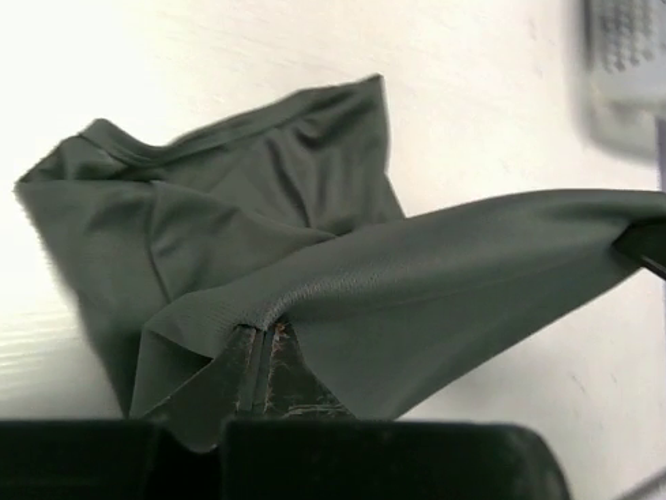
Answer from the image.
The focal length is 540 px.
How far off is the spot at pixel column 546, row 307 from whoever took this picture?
255 millimetres
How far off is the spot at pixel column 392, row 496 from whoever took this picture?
32 millimetres
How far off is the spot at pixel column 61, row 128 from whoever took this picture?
240 millimetres
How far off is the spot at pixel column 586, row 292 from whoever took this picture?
263 millimetres
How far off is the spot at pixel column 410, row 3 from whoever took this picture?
407 millimetres
